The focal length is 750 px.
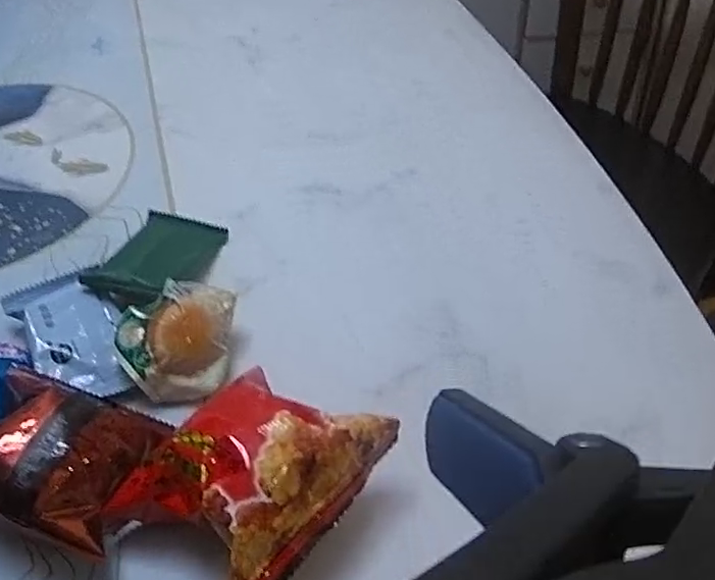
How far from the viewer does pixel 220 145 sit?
20.45 inches

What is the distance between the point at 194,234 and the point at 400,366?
0.478ft

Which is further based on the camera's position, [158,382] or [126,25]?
[126,25]

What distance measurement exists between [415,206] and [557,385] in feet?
0.51

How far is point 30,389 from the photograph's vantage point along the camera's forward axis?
0.32 metres

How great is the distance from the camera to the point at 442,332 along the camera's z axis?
0.41m

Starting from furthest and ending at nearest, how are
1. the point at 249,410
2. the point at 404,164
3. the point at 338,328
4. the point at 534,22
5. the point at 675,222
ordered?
the point at 534,22 > the point at 675,222 > the point at 404,164 > the point at 338,328 > the point at 249,410

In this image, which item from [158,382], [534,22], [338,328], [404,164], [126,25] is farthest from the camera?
[534,22]

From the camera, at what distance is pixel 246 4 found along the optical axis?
68.7 cm

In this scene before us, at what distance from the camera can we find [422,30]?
2.140ft

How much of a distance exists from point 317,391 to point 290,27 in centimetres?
40.2

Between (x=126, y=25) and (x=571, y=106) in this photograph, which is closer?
(x=126, y=25)

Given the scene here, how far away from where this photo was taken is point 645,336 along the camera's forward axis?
1.335 ft

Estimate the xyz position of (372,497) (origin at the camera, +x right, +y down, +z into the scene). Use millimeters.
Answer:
(9, 93, 333)

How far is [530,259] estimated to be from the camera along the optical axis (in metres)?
0.45

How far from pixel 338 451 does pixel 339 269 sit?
0.16 metres

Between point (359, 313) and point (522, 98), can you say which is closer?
point (359, 313)

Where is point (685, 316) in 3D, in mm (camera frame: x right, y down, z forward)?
(194, 19, 418)

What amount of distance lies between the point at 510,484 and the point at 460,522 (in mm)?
232

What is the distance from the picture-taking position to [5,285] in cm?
41.2

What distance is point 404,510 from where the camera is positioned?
329mm

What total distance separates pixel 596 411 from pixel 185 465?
8.18 inches

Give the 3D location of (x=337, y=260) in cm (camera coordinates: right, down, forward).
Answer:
(-1.2, -1.7, 44.1)
